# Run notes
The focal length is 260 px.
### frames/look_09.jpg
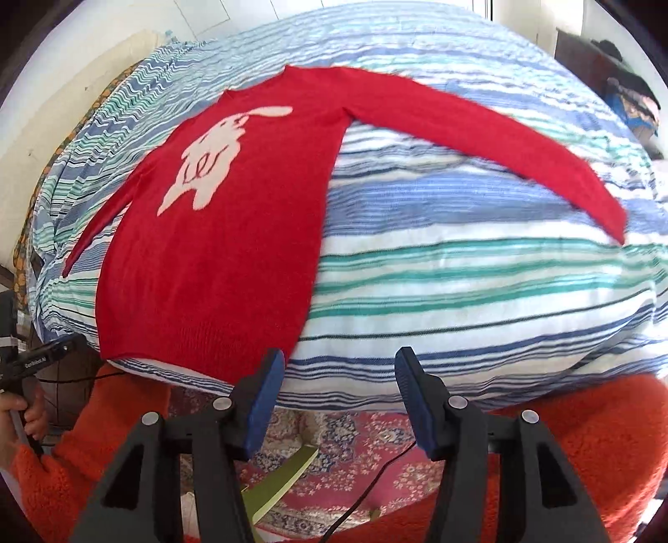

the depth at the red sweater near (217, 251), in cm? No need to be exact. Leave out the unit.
21
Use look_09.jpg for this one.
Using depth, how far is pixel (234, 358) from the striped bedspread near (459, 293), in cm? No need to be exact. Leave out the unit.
16
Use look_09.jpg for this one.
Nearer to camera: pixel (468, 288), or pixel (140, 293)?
pixel (468, 288)
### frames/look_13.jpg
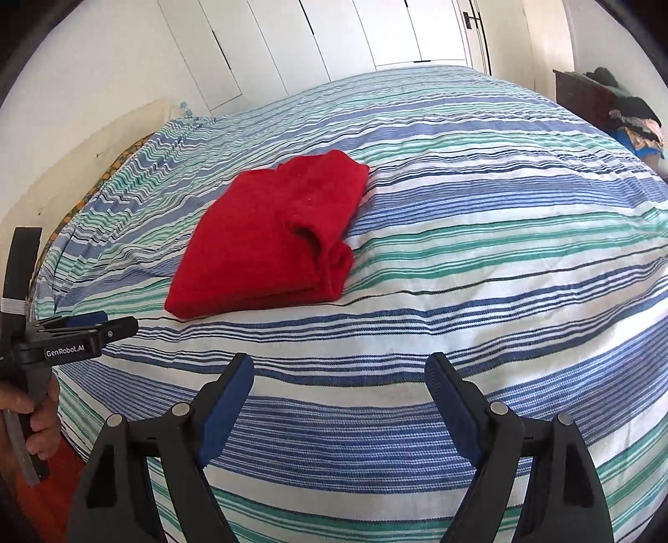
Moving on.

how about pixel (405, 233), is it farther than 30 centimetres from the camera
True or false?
False.
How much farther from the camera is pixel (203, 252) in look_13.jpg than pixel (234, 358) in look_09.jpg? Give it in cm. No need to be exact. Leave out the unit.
6
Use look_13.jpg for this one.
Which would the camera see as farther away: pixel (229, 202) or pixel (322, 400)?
pixel (229, 202)
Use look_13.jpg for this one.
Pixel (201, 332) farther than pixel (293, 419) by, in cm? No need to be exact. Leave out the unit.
7
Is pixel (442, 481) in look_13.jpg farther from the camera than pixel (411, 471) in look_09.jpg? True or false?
False.
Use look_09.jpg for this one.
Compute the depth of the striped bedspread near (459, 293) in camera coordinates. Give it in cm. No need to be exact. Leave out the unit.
15
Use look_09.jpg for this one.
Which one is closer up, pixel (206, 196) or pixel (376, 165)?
pixel (376, 165)
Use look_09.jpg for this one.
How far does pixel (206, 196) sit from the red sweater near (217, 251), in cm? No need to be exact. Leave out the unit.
8
